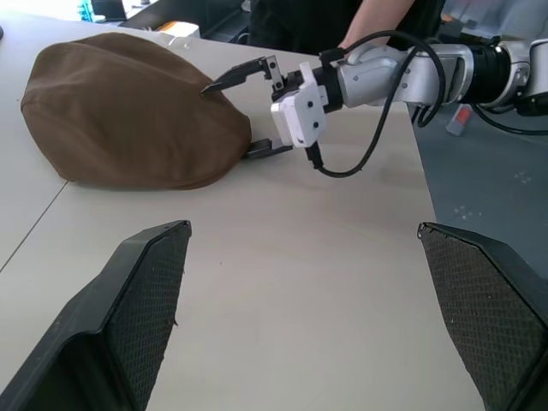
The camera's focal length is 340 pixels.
Input: The spot at pixel column 339, row 183 to the spot at pixel column 449, row 93, how far?
a. 8.5 centimeters b. 23.9 centimeters c. 14.2 centimeters
Output: c. 14.2 centimeters
Input: Depth-wise, which is further back, the spot at pixel column 17, row 247 or the spot at pixel column 126, row 381?
a. the spot at pixel column 17, row 247 b. the spot at pixel column 126, row 381
Output: a. the spot at pixel column 17, row 247
Input: What is the distance between the camera and the spot at pixel column 86, row 149?
a. 32.2 centimeters b. 101.3 centimeters c. 57.1 centimeters
Output: a. 32.2 centimeters
